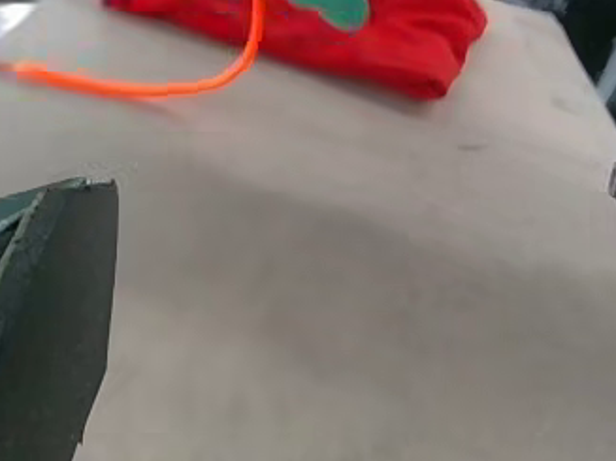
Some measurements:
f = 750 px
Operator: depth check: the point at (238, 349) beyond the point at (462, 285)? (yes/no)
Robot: No.
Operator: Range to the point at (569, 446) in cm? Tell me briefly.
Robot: 23.8 cm from the camera.
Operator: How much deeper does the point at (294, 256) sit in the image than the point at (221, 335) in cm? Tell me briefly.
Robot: Looks like 4.2 cm.
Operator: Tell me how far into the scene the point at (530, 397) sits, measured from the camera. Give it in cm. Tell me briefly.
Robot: Approximately 25.2 cm.
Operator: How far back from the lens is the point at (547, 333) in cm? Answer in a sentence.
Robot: It's roughly 28.1 cm from the lens.
